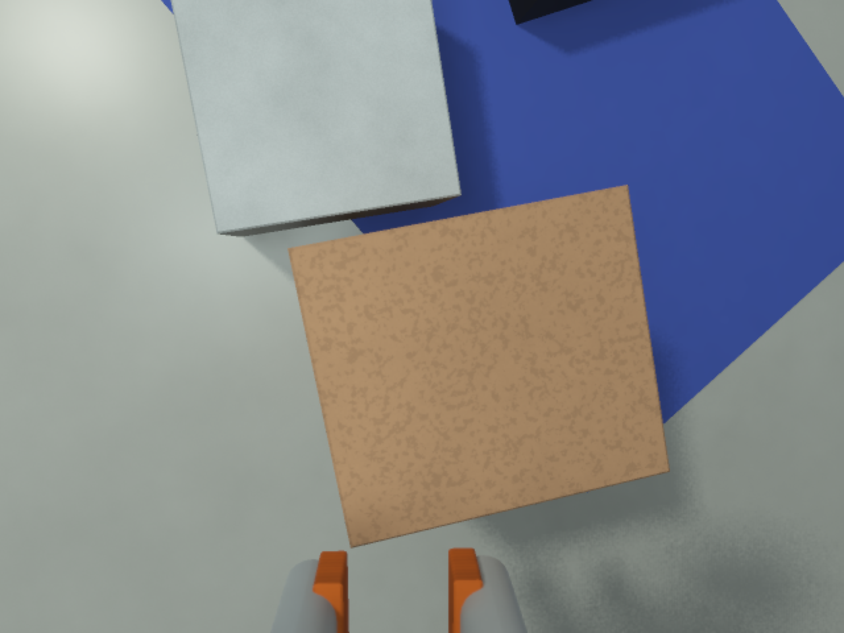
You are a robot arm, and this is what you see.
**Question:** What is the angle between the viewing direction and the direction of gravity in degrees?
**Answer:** ~10°

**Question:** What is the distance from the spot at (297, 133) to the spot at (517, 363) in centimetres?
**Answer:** ~15.2 cm

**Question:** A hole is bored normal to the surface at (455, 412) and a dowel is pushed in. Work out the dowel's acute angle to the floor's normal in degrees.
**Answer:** ~0°

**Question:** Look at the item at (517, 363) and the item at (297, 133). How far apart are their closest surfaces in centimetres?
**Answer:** ~1.0 cm

